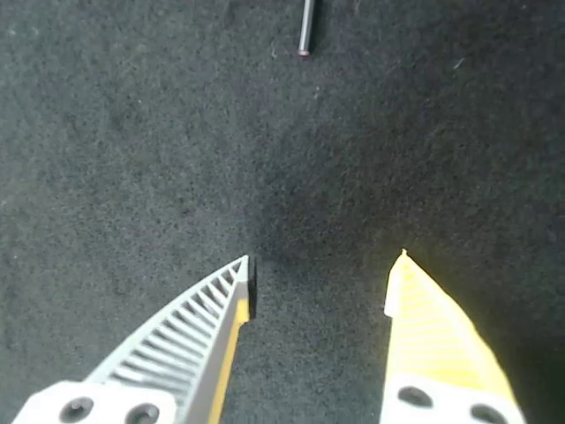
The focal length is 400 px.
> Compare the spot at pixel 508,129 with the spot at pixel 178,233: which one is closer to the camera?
spot at pixel 508,129
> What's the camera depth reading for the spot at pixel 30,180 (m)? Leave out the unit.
0.142
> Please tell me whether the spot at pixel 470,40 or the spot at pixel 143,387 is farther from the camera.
spot at pixel 470,40
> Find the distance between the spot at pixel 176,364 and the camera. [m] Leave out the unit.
0.082
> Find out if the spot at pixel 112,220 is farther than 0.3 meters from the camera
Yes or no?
no
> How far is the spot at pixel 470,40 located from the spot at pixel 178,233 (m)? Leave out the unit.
0.103
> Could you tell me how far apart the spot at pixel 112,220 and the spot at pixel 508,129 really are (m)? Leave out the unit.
0.125
